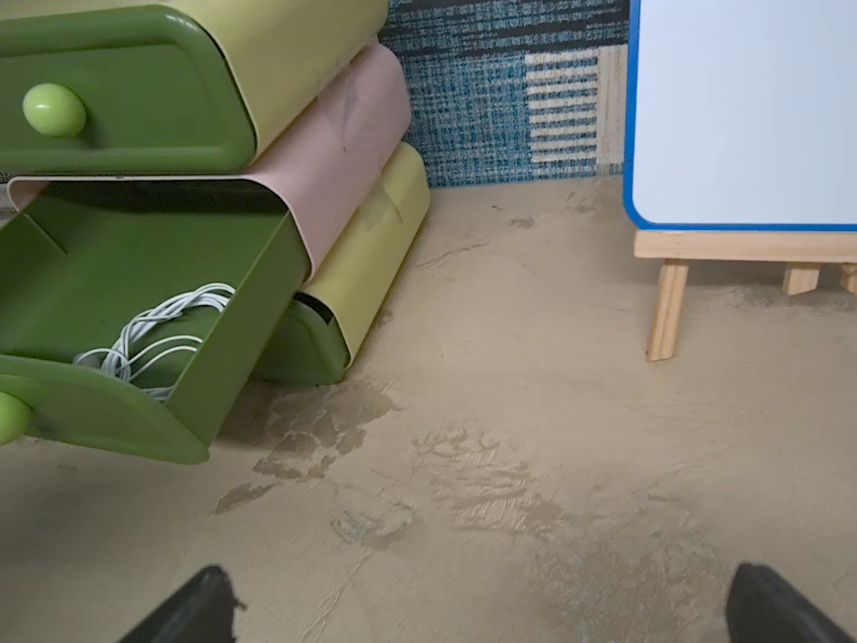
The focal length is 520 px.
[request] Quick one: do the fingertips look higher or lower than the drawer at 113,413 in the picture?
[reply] lower
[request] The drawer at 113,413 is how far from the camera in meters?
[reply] 0.230 m
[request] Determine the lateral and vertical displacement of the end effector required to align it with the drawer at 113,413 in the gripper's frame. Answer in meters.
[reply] 0.165 m to the left, then 0.055 m down
